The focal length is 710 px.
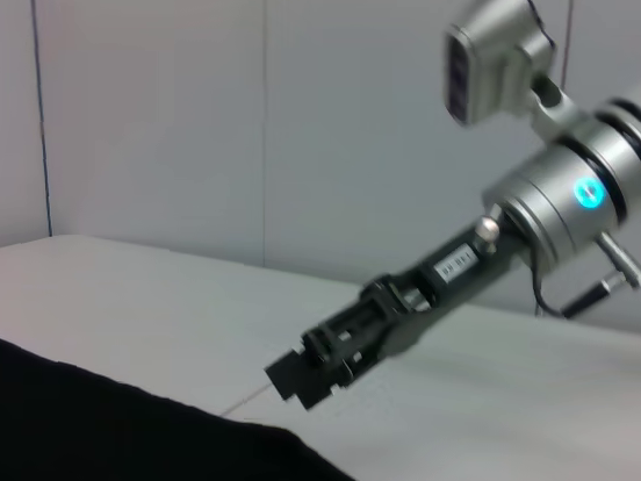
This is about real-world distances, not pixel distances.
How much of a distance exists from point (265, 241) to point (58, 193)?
367mm

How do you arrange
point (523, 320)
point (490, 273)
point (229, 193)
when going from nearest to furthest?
point (490, 273) < point (523, 320) < point (229, 193)

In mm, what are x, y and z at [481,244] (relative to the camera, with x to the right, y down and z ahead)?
(100, 3, 440)

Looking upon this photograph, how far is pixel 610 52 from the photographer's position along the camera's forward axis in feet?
2.486

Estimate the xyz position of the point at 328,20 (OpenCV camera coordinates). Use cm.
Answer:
(0.9, -27.2, 88.5)

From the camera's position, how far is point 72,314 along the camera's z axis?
0.776m

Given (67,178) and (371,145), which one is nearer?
(371,145)

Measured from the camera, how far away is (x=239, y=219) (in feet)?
3.291

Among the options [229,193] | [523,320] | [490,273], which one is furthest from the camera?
[229,193]

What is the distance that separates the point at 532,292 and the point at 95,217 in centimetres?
66.3

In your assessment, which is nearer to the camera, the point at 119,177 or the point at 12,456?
the point at 12,456

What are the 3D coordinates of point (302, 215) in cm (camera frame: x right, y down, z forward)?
(-2.4, -3.4, 96.1)

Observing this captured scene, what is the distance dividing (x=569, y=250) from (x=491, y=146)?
0.416 metres

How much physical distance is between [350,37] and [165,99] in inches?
11.50

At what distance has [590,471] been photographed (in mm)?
508

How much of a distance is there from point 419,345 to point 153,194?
50.8 cm

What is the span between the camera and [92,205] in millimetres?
1103

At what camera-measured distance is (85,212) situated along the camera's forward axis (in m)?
1.112

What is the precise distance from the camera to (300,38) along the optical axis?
2.975 ft

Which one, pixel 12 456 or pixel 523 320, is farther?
pixel 523 320

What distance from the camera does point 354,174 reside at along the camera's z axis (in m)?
0.915

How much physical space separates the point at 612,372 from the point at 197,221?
1.958 ft

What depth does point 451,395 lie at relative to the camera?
2.035ft
